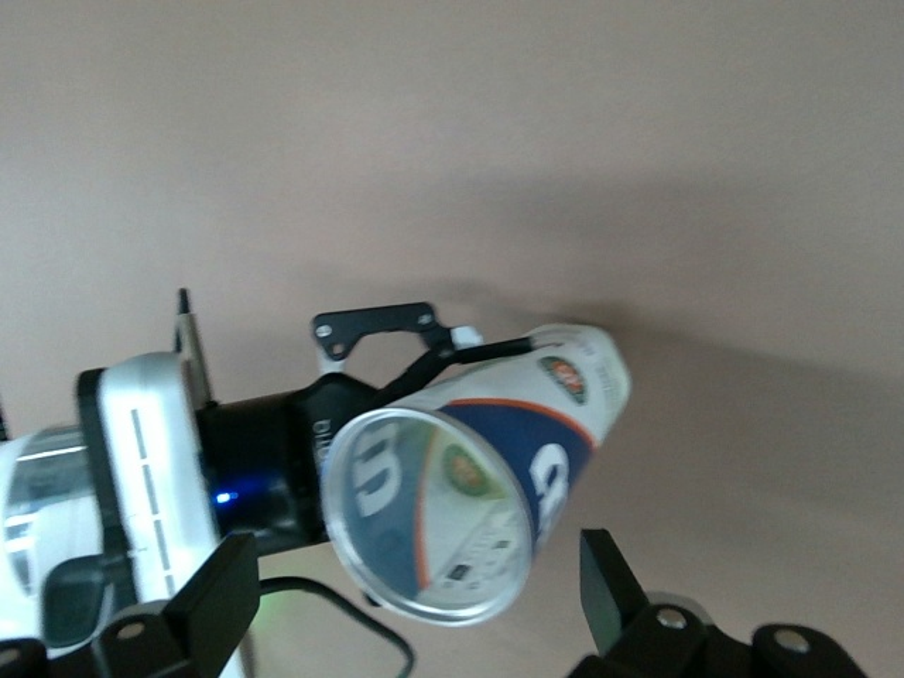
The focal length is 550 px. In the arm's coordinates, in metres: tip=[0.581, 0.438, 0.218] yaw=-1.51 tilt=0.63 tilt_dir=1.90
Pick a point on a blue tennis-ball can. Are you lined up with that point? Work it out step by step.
Blue tennis-ball can: pixel (550, 424)
Spot straight below the gripper: (588, 398)
Error right in the picture ≈ 0.004 m
Error up in the picture ≈ 0.008 m, after correcting for the viewing angle (in raw pixels, the point is below the landing spot)
Picture right, in the arm's axes = (cos(yaw), sin(yaw)) = (cos(-1.51), sin(-1.51)) = (0.061, -0.998)
Picture up, in the arm's axes = (-sin(yaw), cos(yaw)) = (0.998, 0.061)
Move = error right × picture right + error up × picture up = 0.004 × (0.061, -0.998) + 0.008 × (0.998, 0.061) = (0.008, -0.004) m
Goal = tip + move = (0.581, 0.438) + (0.008, -0.004) = (0.589, 0.434) m
Length of the move = √(0.008² + (-0.004)²) = 0.009 m
Lined up (within 0.02 m)? 0.009 < 0.02, so yes
